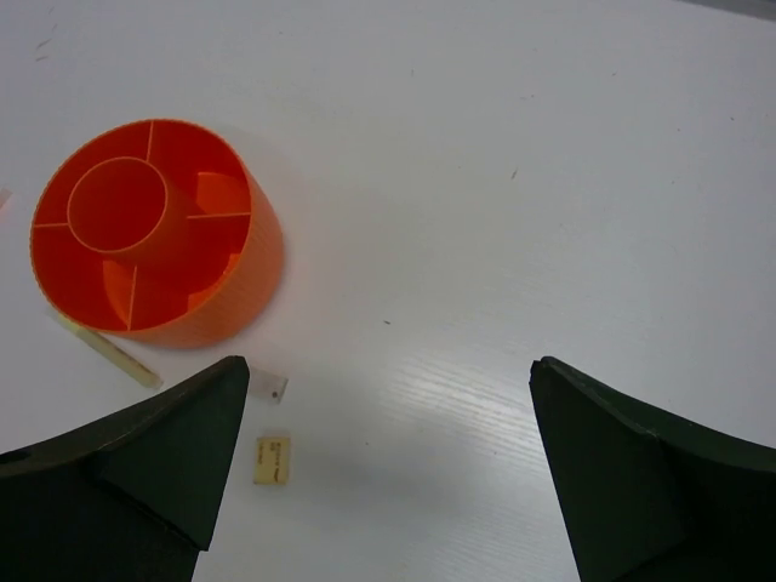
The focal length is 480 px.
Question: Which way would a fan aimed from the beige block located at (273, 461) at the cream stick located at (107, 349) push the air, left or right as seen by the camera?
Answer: left

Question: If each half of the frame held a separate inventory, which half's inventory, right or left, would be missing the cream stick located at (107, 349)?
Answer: right

